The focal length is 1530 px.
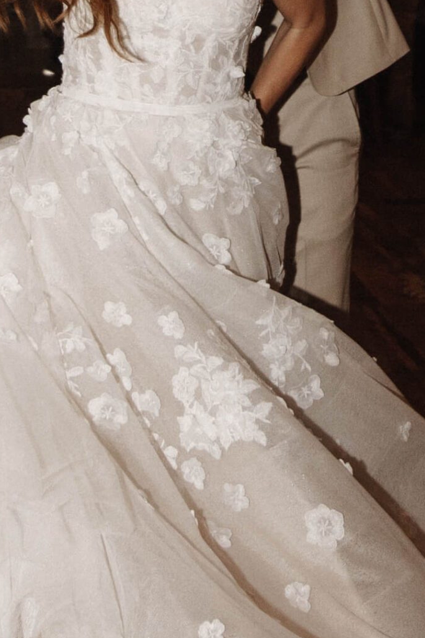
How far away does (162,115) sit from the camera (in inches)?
84.1

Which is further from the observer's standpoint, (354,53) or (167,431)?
(354,53)

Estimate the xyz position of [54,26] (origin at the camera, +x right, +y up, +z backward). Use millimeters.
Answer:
(-248, 459, -2372)

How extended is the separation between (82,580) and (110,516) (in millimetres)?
85

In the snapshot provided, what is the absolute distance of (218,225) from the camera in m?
2.12

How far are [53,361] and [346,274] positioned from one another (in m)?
0.94

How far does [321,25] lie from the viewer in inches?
93.3

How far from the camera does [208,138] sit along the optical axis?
7.03ft

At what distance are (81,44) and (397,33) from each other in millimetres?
667

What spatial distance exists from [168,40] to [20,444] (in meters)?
0.65

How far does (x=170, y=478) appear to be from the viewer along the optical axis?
1.86 m

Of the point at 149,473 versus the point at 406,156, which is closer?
the point at 149,473

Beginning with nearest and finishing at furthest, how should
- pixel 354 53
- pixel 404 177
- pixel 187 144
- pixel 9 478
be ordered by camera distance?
1. pixel 9 478
2. pixel 187 144
3. pixel 354 53
4. pixel 404 177

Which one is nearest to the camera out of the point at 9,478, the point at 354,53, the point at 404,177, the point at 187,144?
the point at 9,478

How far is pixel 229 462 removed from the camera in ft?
6.20

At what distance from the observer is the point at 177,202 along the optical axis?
6.87 feet

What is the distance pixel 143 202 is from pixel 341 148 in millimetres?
673

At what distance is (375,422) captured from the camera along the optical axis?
2.12m

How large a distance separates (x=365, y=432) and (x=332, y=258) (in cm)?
62

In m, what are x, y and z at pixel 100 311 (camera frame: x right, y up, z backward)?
(-0.14, 0.01, -1.96)

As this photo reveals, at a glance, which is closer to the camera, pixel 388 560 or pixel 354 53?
pixel 388 560

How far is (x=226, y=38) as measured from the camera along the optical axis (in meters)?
2.17

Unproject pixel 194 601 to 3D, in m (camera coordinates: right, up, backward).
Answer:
(-0.02, -0.31, -1.74)
